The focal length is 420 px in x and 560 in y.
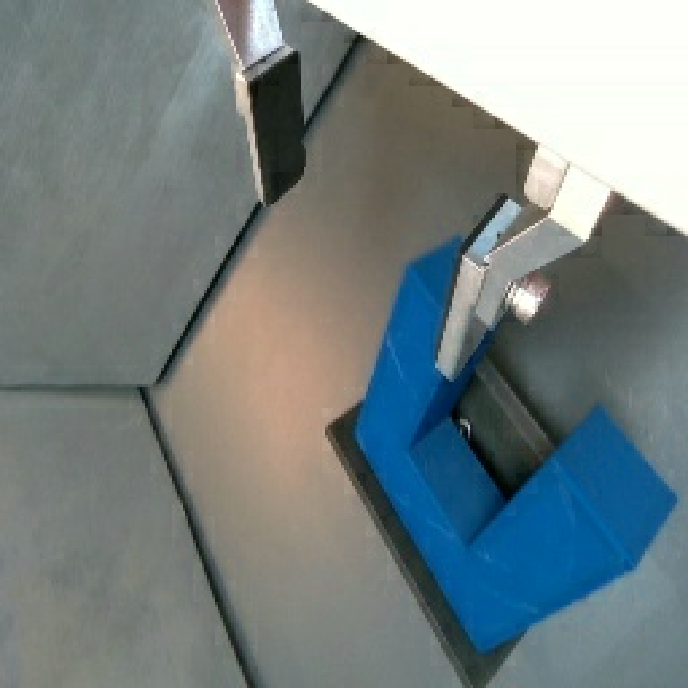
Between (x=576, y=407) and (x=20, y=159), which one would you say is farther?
(x=20, y=159)

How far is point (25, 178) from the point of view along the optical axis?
309 mm

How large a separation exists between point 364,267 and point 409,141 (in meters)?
0.07

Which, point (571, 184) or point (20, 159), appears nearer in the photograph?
point (571, 184)

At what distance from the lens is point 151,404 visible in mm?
373

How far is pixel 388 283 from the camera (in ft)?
0.87

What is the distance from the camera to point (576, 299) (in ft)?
0.69

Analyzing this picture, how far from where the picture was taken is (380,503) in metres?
0.22

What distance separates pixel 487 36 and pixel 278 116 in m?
0.08

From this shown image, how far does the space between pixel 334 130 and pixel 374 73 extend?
3.9 cm

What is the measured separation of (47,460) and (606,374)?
1.296 feet

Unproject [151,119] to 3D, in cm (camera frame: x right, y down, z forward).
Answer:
(-13.2, -12.1, 29.8)

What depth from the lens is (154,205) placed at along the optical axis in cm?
31.7

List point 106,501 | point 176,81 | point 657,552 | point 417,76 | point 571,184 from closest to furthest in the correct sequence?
point 571,184, point 657,552, point 417,76, point 176,81, point 106,501

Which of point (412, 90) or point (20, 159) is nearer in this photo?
point (412, 90)

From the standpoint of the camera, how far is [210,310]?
0.34 meters

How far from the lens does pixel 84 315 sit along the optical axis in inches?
13.48

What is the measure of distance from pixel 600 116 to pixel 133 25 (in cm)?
31.3

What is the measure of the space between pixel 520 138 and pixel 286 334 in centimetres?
17.5

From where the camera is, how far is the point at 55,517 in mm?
319

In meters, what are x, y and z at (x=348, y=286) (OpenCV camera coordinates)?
(0.008, -0.029, 0.280)

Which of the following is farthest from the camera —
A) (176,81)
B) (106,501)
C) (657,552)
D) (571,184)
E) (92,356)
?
(92,356)

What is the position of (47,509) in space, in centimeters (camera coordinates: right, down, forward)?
(-22.4, 9.6, 32.1)
